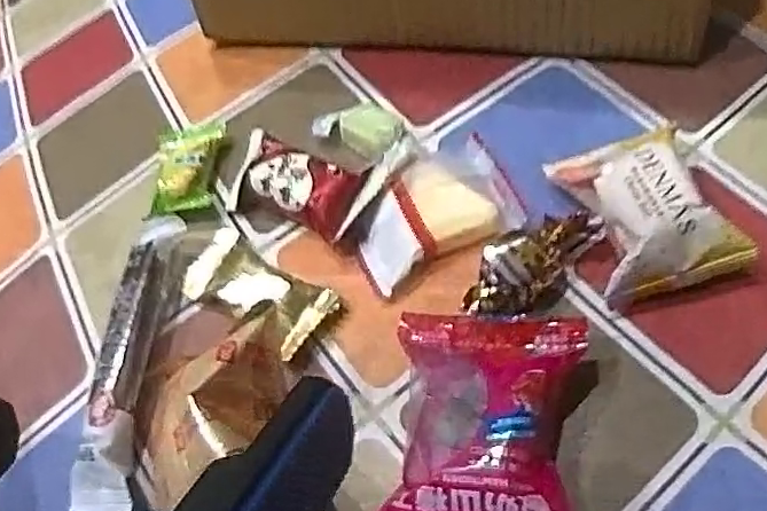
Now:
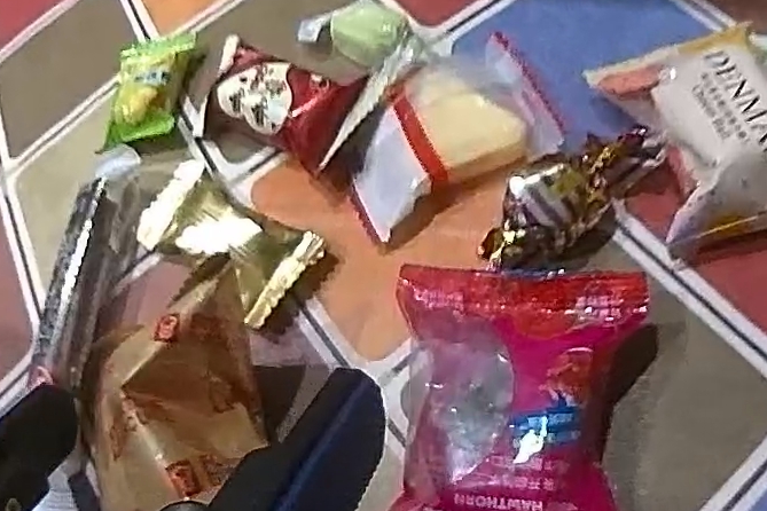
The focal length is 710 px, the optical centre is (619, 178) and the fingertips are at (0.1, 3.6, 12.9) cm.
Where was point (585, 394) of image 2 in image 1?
[540, 405]
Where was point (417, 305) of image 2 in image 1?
[414, 342]
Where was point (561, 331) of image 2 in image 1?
[522, 359]
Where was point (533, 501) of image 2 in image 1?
[501, 479]
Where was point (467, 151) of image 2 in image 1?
[451, 227]
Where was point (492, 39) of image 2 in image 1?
[470, 139]
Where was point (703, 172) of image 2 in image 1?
[631, 243]
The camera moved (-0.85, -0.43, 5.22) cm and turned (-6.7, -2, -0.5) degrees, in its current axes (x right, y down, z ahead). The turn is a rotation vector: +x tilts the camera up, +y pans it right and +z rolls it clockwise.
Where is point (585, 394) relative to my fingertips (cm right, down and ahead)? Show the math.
In image 1: (540, 405)
Lens distortion: small
Corrected for the turn = (540, 405) rotated by (6.7, 2, 0.5) degrees = (565, 315)
Shift in y = 315 − 394 = -79 px
Pixels from centre = 315 − 178 = 137 px
Depth = (focal length × move down − pixels from centre × move ahead) / shift = (710 × (-0.43) − 137 × 5.22) / (-79) = (-305.3 − 715.14) / (-79) = -1020.44 / (-79) = 12.9 cm
Right of the camera ≈ -0.6 cm
Down from the camera ≈ 4.1 cm
Offset = (right, down, depth) − fingertips = (-0.6, 4.1, 12.9) − (0.1, 3.6, 12.9) = (-0.7, 0.5, 0.0) cm
Would the fingertips close on that exact spot? yes
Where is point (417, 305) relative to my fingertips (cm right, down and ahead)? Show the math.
In image 1: (414, 342)
Lens distortion: too large to triangulate
Depth ≈ 15.0 cm
Right of the camera ≈ -4.4 cm
Down from the camera ≈ 2.8 cm
Offset = (right, down, depth) − fingertips = (-4.4, 2.8, 15.0) − (0.1, 3.6, 12.9) = (-4.5, -0.8, 2.1) cm
Would the fingertips close on that exact spot? no
